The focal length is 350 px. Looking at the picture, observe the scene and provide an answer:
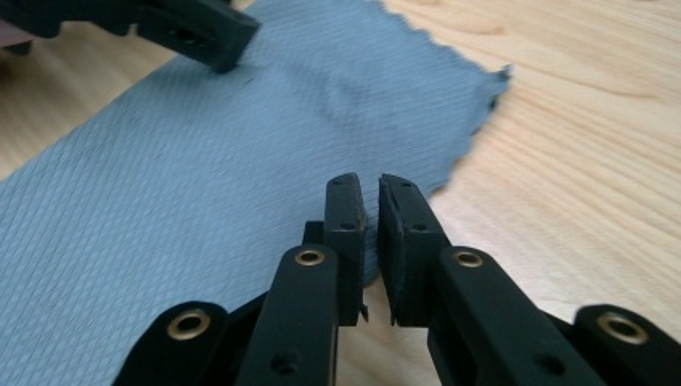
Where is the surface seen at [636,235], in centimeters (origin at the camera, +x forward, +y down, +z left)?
(11.1, 1.4, -9.5)

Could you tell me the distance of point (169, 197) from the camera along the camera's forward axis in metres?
0.12

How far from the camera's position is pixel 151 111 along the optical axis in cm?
14.1

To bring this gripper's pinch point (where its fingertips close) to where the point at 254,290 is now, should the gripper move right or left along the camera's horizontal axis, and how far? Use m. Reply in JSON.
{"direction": "left", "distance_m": 0.034}

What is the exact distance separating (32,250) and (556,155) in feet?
0.60

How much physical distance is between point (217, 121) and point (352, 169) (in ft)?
0.19

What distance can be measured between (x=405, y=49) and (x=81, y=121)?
0.457 feet

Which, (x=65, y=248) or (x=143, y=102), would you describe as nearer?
(x=65, y=248)

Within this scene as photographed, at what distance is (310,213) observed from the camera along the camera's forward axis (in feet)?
0.38

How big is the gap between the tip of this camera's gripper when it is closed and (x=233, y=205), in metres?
0.05

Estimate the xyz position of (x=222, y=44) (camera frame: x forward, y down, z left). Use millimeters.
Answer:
(134, -57, 45)

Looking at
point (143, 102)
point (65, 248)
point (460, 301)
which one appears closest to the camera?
point (460, 301)

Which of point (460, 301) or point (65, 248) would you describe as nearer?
point (460, 301)

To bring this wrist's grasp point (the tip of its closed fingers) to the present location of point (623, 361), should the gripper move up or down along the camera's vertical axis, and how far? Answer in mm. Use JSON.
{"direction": "down", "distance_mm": 17}

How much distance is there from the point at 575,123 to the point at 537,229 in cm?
5.0

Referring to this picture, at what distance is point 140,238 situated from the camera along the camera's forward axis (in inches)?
4.58

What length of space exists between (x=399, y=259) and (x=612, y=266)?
7.9cm

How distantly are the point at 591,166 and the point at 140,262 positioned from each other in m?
0.16

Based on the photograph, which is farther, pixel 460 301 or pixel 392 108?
pixel 392 108

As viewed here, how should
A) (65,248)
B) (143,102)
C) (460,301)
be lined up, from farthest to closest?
(143,102), (65,248), (460,301)

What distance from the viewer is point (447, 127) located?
133 millimetres

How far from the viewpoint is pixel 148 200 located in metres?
0.12

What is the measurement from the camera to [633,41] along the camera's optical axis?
152 millimetres

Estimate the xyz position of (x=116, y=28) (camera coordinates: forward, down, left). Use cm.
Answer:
(11.2, -5.3, 7.2)

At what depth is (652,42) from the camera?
15.1cm

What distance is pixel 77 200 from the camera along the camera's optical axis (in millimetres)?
124

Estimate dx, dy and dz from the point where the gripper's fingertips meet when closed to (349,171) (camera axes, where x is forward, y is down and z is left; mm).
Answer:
(14, -14, 5)
